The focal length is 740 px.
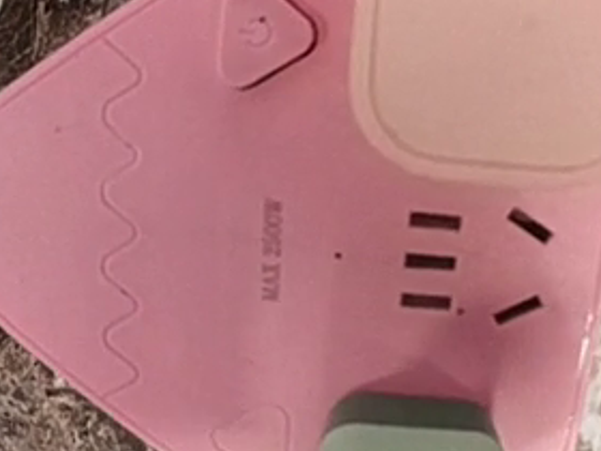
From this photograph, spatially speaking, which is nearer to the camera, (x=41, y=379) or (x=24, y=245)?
(x=24, y=245)

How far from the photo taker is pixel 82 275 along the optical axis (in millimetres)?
114

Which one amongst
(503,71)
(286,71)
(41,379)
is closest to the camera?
(503,71)

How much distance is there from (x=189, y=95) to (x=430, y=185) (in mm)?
37

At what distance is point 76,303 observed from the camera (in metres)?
0.12

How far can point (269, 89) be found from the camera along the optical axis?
10.3cm

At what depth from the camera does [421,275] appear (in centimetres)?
10.8

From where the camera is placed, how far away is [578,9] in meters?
0.06

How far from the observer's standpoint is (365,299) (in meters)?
0.11

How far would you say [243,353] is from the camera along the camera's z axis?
114 mm

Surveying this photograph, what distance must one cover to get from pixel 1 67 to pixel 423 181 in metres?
0.11

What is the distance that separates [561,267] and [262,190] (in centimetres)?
4.6

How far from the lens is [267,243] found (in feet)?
0.36

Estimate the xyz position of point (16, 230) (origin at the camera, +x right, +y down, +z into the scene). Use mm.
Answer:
(-46, 1, 113)

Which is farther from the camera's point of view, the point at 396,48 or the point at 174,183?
the point at 174,183

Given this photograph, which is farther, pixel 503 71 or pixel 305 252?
pixel 305 252

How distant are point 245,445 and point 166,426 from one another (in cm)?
1.4

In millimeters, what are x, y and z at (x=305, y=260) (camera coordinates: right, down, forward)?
(1, 5, 109)

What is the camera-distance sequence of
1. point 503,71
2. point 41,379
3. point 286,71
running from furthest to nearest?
point 41,379 → point 286,71 → point 503,71

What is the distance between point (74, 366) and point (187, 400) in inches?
0.78

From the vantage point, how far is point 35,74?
0.350 feet

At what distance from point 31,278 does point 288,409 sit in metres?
0.05

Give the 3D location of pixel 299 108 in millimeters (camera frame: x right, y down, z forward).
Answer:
(0, -16, 104)
